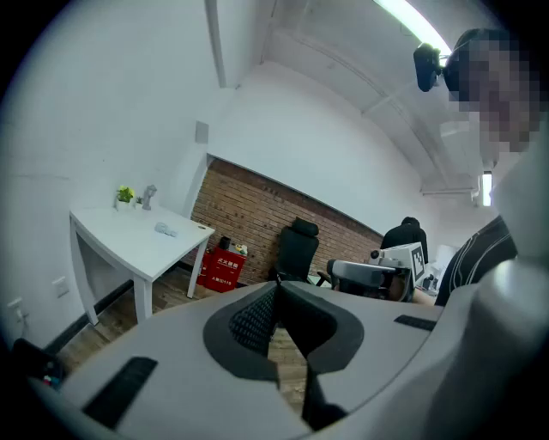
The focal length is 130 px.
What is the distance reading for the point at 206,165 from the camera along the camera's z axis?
4.266 feet

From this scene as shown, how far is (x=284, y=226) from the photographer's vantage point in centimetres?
157.7

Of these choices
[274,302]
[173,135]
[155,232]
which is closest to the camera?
[274,302]

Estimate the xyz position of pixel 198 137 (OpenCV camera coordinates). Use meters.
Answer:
(-0.771, -0.807, 1.064)

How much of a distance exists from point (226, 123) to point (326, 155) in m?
1.196

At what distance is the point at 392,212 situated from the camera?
175.3 centimetres

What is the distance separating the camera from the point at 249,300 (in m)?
0.069

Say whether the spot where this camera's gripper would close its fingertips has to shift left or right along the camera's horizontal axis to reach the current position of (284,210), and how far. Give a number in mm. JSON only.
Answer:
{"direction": "right", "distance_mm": 101}

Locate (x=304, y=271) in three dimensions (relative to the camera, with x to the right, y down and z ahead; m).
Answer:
(0.354, 0.664, 1.510)

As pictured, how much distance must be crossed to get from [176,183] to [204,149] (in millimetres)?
446

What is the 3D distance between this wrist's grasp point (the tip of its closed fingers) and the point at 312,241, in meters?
1.489

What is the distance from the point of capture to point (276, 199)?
1529mm

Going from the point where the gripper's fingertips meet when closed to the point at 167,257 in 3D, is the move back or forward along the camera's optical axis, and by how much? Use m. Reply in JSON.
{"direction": "forward", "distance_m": 0.305}

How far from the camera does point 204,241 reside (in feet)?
3.332

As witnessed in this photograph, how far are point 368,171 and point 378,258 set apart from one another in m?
1.941

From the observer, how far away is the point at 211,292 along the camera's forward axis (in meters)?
1.262

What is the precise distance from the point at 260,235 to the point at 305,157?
1059 mm

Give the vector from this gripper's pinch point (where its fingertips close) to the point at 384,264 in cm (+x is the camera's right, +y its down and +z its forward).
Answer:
(17.8, 2.5, 6.5)

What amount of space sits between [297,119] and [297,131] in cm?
16.5

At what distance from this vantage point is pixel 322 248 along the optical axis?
1.710 metres

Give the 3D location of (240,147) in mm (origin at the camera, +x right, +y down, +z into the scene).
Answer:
(-364, -742, 1231)

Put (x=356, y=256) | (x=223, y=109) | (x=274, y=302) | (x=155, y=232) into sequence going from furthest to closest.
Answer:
(x=356, y=256)
(x=223, y=109)
(x=155, y=232)
(x=274, y=302)

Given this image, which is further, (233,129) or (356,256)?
(356,256)

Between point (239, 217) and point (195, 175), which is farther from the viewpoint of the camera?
point (239, 217)

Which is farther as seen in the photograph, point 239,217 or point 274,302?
point 239,217

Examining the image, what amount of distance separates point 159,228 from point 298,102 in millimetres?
1882

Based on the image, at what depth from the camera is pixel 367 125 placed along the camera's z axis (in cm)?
151.0
